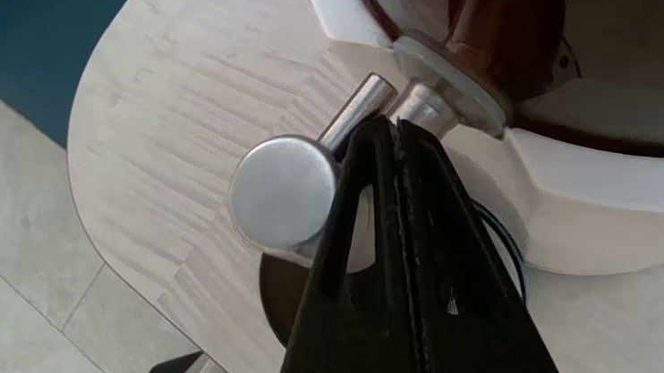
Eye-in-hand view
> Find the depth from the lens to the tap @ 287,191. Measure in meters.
0.117 meters
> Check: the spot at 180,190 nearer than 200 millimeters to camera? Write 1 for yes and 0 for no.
0
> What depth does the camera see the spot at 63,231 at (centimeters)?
141.8 centimeters
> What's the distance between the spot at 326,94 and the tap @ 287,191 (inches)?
12.0 inches
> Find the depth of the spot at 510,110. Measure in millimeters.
132 millimeters
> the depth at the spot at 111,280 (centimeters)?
134.2 centimeters
